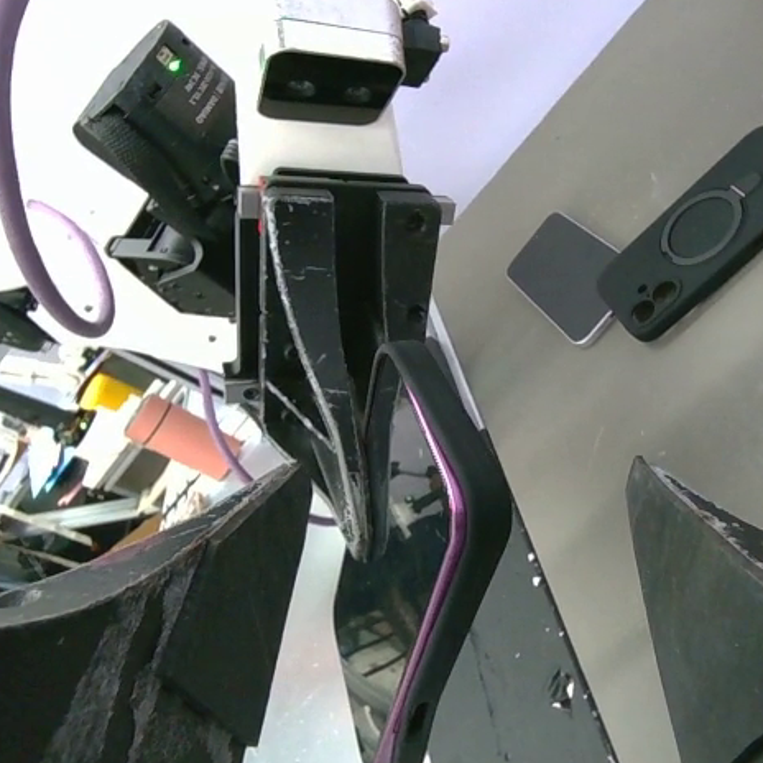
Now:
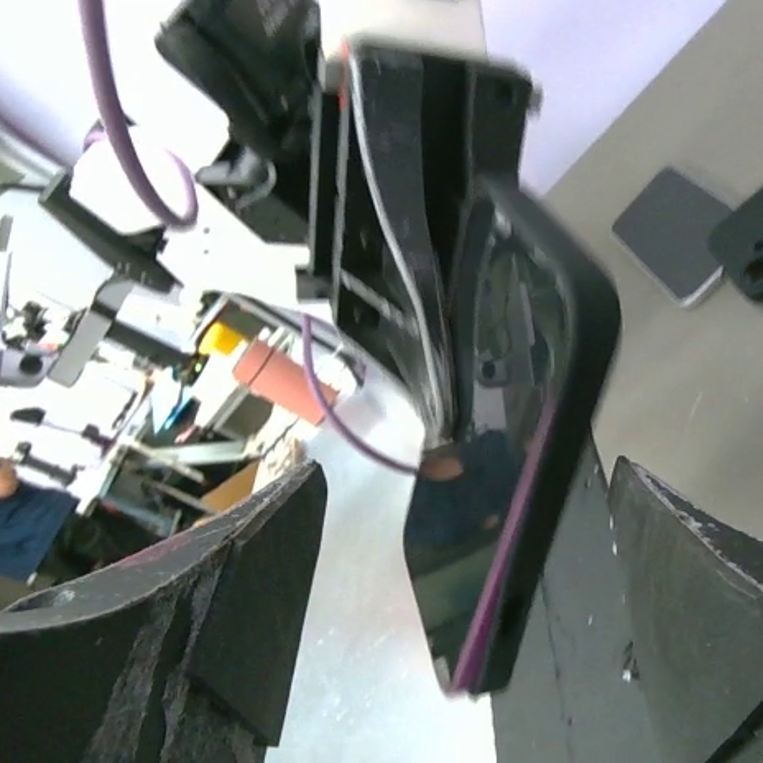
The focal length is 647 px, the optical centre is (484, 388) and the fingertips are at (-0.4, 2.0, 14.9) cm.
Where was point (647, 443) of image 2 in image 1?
[557, 477]
